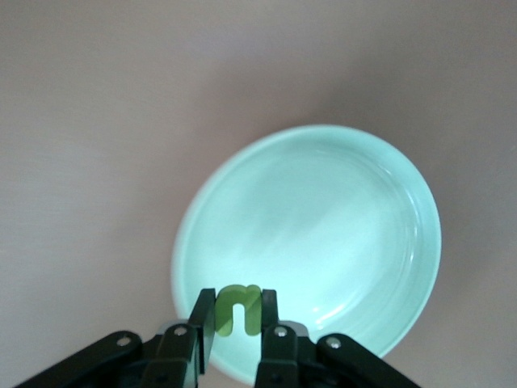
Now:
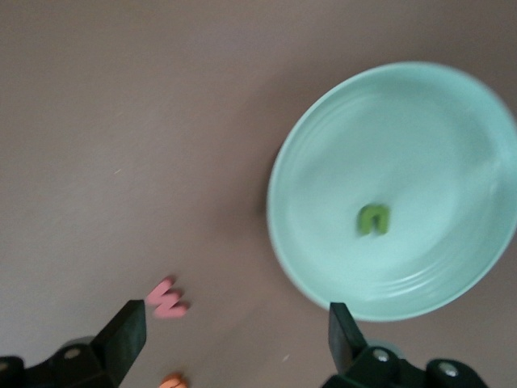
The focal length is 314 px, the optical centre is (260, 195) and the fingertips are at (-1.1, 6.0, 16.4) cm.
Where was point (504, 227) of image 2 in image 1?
[428, 273]
